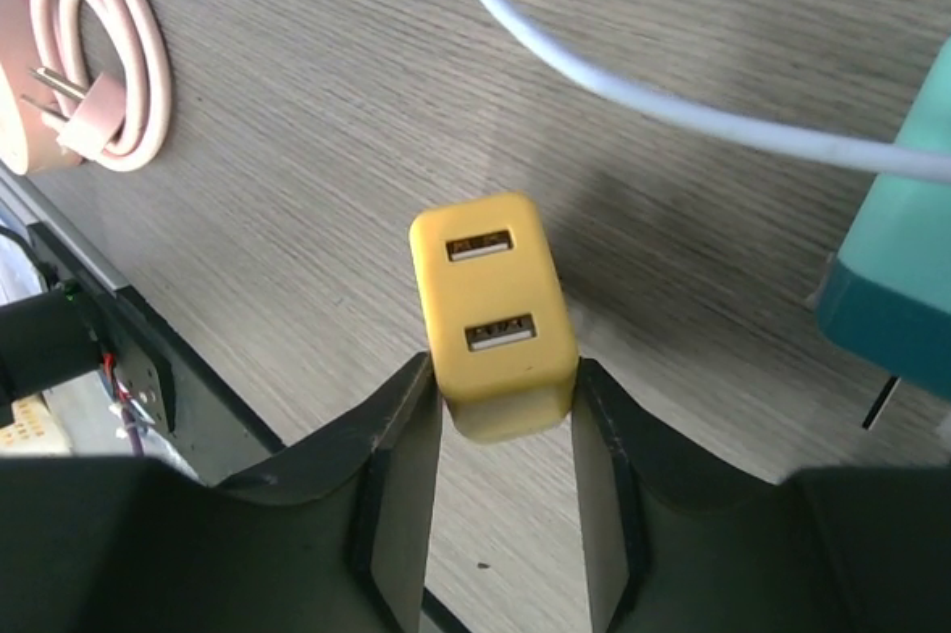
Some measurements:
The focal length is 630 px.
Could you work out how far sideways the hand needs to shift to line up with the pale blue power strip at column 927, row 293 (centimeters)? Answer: Right: 5.6 centimeters.
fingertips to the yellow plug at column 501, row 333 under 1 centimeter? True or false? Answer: False.
